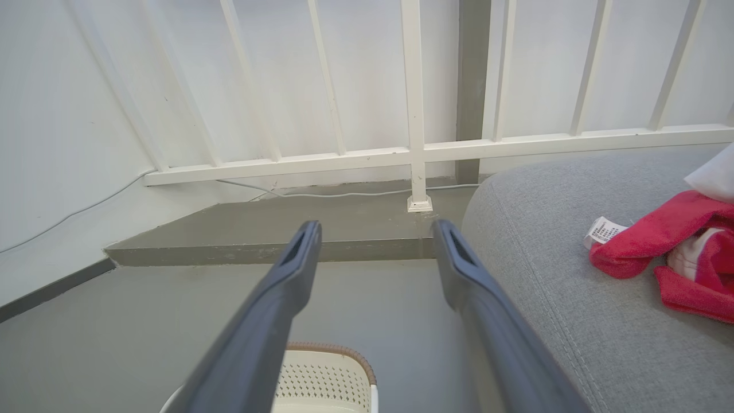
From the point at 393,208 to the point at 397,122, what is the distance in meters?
0.299

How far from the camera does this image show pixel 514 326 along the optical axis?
0.065 meters

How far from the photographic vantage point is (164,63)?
27.68 inches

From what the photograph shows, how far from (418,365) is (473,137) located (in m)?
0.653

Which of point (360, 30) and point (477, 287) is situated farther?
point (360, 30)

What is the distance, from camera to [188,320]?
676mm

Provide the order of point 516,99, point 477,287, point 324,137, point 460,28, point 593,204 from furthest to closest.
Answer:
1. point 324,137
2. point 516,99
3. point 460,28
4. point 593,204
5. point 477,287

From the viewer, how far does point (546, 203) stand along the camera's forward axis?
1.100 ft

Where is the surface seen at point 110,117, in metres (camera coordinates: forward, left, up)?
(0.742, 0.699, 0.244)

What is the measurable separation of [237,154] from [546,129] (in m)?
1.043

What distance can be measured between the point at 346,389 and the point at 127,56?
3.143ft

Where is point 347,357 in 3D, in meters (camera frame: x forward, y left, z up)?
(0.409, 0.027, -0.220)

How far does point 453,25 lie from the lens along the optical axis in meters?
0.766

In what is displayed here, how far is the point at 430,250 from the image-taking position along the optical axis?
0.716 m

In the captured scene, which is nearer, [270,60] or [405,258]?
[405,258]

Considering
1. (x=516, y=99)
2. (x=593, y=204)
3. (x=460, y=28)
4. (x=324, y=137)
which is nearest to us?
(x=593, y=204)

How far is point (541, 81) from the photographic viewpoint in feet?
2.603

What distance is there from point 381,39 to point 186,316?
904 mm

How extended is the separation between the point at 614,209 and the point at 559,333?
16.0cm

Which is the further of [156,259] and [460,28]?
[156,259]

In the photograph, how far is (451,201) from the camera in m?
0.815

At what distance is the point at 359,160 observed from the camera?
74.3cm

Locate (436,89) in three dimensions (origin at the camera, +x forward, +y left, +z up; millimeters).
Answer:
(860, -214, 357)
